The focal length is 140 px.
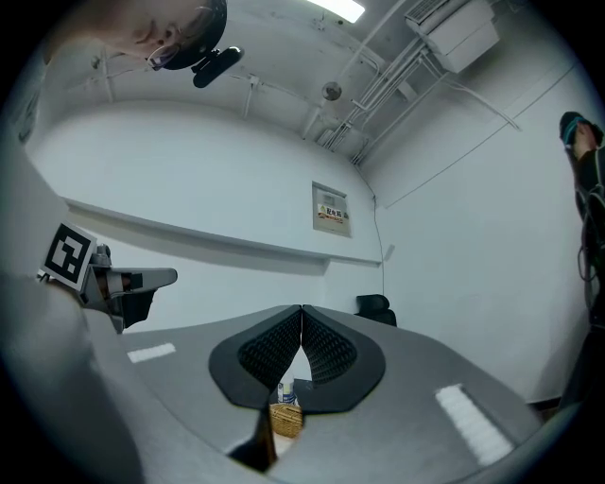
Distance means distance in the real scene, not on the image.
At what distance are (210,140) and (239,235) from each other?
38.44 inches

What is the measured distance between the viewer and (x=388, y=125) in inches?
57.26

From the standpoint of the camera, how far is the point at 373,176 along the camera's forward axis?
68.79 inches

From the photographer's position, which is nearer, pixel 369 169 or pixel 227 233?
pixel 227 233

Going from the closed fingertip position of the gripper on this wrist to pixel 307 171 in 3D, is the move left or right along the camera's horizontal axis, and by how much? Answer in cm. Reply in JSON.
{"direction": "right", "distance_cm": 5.9}

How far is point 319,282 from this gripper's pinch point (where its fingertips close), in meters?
1.104

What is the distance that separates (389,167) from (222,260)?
2.029 m

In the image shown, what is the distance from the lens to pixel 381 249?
1.423 m

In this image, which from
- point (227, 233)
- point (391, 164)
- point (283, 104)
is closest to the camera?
point (227, 233)

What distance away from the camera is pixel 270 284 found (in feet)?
3.198

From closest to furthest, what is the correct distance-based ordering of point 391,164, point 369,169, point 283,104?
1. point 283,104
2. point 391,164
3. point 369,169

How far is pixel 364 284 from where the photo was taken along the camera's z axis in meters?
1.217

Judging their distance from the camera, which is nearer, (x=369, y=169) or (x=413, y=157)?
(x=413, y=157)

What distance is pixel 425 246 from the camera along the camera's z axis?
1.054 meters

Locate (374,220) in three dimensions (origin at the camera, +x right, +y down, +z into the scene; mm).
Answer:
(856, -179, 1572)

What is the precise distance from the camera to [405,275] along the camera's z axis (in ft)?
3.891

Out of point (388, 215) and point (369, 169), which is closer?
point (388, 215)

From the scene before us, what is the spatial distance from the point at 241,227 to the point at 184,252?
43.3cm

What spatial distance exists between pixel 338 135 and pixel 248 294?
2021 mm

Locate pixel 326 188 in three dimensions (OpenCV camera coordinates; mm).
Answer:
(251, -495, 1434)

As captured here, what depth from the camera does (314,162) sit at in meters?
1.496

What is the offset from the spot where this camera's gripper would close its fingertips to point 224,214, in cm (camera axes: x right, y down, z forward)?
(-50.3, -19.5, 74.7)

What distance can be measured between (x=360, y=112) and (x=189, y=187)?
1.929m

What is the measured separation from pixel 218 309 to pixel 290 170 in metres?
1.272

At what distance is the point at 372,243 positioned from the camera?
1399 millimetres

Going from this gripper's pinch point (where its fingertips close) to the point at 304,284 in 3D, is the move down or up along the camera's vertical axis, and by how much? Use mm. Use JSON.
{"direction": "down", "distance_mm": 329}

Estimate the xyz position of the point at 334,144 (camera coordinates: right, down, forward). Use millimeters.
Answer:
(428, -1244, 1709)
